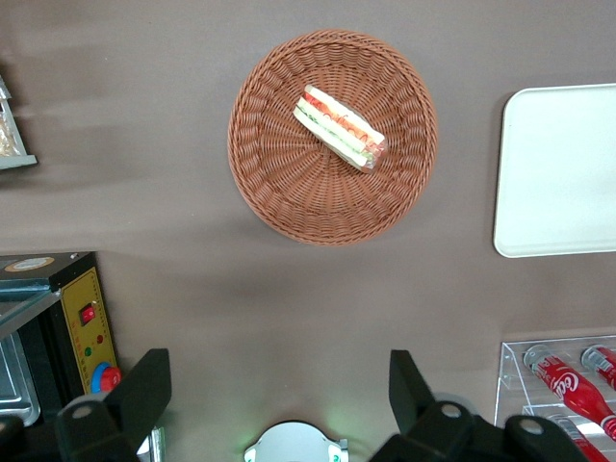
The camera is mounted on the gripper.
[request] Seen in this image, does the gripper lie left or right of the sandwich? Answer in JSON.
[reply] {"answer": "left"}
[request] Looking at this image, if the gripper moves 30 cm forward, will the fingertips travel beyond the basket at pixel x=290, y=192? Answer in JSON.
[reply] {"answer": false}
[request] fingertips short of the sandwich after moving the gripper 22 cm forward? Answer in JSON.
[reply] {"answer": true}
